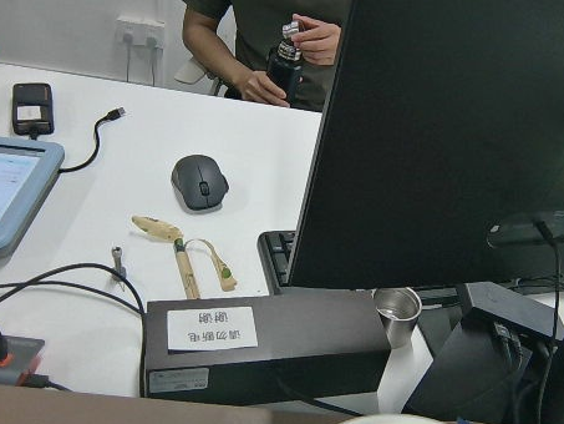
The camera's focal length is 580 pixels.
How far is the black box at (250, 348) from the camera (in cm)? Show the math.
Actual size ≈ 22.2 cm
Edge pixels: (146, 356), (385, 340)
Size in the image = √((385 - 146)² + (356 - 340)²) = 240 px
Distance = focal length · actual size / size in the image = 580 · 22.2 / 240 = 53.6 cm
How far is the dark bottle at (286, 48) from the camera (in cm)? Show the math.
Actual size ≈ 12.6 cm
Edge pixels: (282, 88), (289, 23)
Size in the image = √((289 - 282)² + (88 - 23)²) = 65 px
Distance = focal length · actual size / size in the image = 580 · 12.6 / 65 = 112.4 cm
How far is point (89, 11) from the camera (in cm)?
214.4
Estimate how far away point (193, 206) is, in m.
0.764
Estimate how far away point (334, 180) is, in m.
0.431
